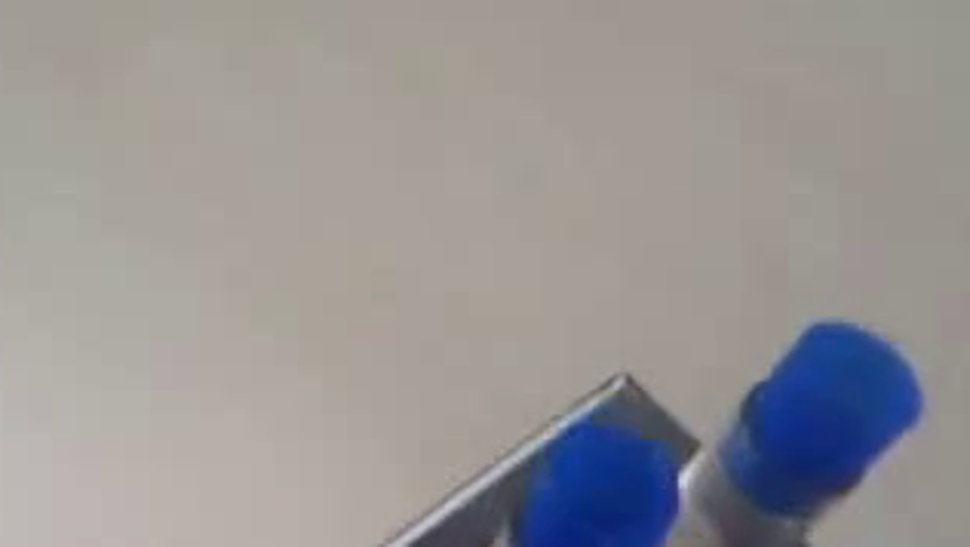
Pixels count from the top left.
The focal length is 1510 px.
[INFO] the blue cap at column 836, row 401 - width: 1.1 centimeters
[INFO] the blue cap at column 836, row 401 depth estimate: 13.0 centimeters
